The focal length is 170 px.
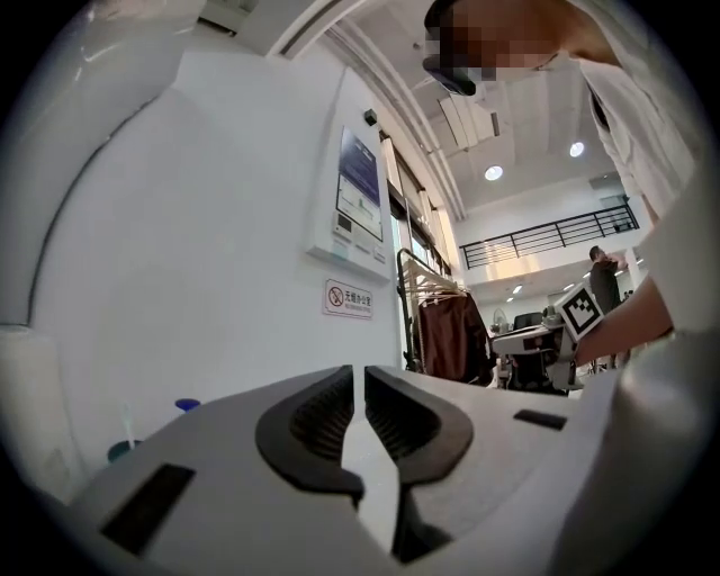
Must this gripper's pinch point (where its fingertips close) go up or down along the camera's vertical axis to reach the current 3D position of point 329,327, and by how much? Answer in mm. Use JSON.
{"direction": "down", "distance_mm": 82}

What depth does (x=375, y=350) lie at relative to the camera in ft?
2.149

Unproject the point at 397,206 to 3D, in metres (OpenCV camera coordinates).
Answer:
(0.503, -0.963, 1.969)

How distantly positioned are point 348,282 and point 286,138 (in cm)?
59.8

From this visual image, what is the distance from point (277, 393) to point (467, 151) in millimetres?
5802

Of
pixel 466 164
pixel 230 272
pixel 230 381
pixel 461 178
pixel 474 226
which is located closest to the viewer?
pixel 230 381

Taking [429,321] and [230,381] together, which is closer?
[230,381]

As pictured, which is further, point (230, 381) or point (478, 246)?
point (478, 246)

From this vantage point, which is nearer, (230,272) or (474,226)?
(230,272)

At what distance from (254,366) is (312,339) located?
169mm

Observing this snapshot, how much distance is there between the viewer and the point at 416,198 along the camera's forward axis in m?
3.743

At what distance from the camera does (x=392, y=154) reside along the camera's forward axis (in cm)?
250.3

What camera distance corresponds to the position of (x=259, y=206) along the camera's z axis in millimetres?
398

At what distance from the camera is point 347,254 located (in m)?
0.569

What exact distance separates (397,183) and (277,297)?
247.7 centimetres

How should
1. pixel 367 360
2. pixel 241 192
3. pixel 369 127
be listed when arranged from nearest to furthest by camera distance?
pixel 241 192 < pixel 367 360 < pixel 369 127

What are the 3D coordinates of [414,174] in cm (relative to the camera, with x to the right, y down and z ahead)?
(140.7, -267.7, 363.2)

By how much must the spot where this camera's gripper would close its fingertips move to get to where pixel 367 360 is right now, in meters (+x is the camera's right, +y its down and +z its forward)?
(0.030, 0.235, 0.495)

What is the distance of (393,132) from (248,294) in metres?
3.920

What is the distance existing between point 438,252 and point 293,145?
3275 mm

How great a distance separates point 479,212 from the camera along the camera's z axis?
4.824 meters

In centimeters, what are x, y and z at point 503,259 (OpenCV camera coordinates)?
(446.8, -75.5, 422.7)

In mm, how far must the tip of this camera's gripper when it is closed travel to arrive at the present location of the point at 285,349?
353

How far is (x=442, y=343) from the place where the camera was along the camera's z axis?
1193 mm

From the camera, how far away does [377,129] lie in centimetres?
124.9

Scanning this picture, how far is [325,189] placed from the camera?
1.816 feet

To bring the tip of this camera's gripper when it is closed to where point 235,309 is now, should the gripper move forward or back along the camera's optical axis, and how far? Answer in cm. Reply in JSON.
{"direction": "forward", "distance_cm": 20.9}
